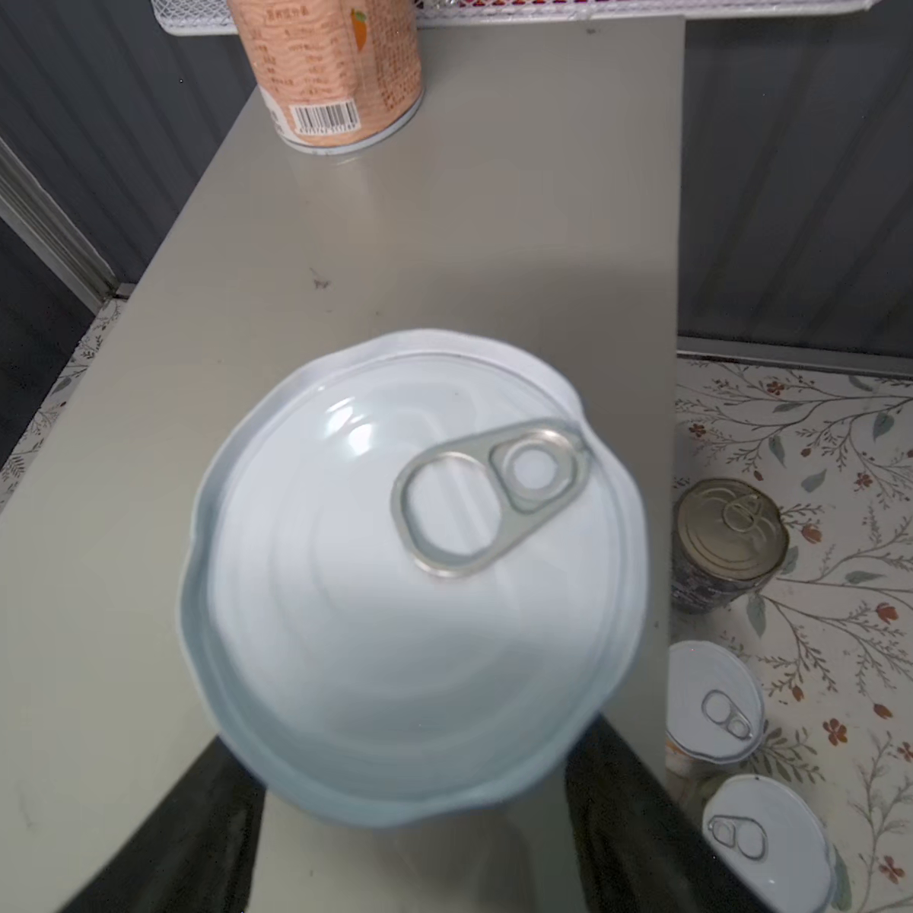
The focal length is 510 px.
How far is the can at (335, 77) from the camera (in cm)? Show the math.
Actual size ≈ 7.0 cm
Edges: (256, 77), (421, 77)
Size in the image = 421 - 256 = 165 px
Distance = focal length * actual size / size in the image = 510 * 7.0 / 165 = 21.6 cm
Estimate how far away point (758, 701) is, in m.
0.362
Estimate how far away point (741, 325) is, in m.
0.569
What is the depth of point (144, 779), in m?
0.130
